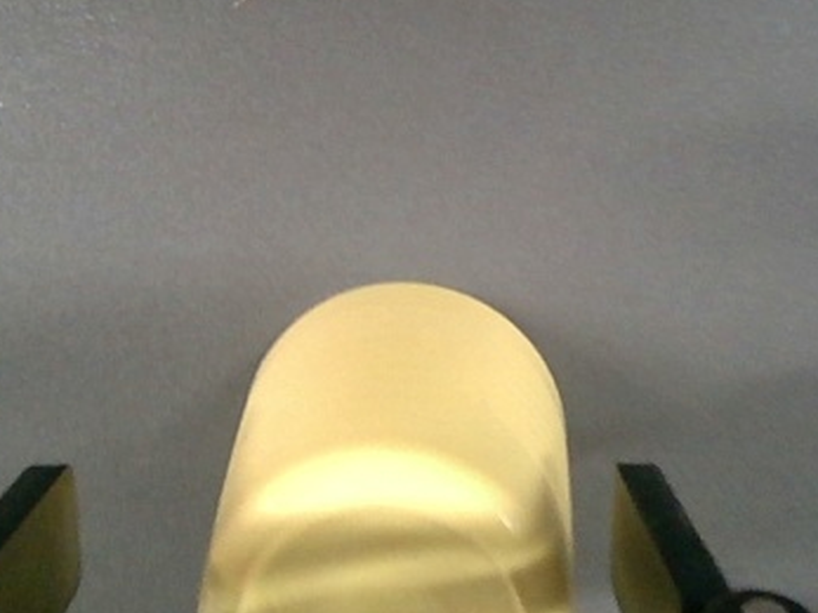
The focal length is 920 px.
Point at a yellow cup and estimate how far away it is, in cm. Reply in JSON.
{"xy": [387, 585], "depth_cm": 13.4}
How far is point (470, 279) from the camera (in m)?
0.215
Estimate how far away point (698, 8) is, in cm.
20.9
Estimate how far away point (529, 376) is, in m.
0.191
